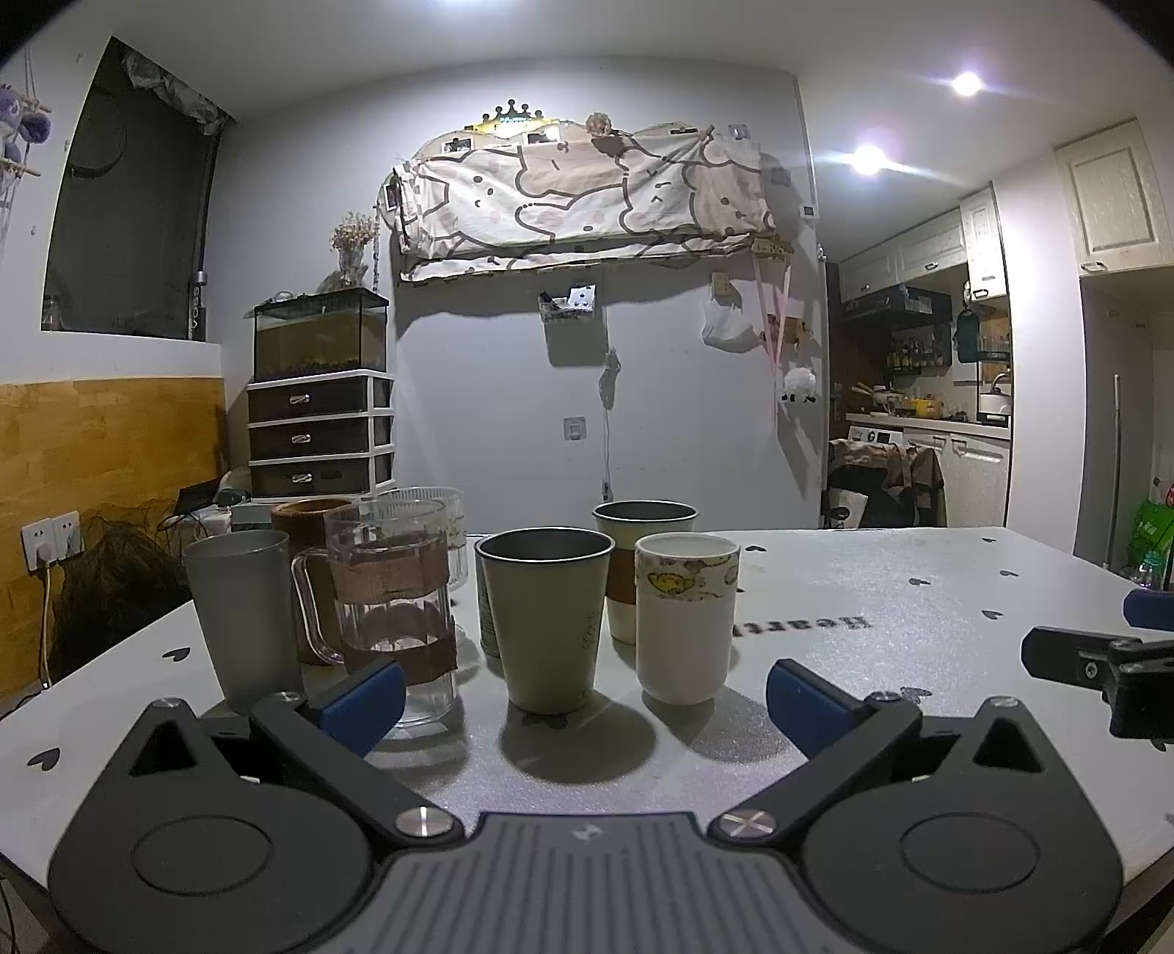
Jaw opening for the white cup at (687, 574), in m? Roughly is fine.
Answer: Somewhere near 0.06 meters.
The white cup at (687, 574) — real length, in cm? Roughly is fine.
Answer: Best guess, 11 centimeters.
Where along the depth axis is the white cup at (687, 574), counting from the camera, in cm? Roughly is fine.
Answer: I'd estimate 30 centimeters.
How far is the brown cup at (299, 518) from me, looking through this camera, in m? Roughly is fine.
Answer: It's about 0.35 meters away.
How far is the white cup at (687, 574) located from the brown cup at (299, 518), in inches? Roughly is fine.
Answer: Approximately 10 inches.
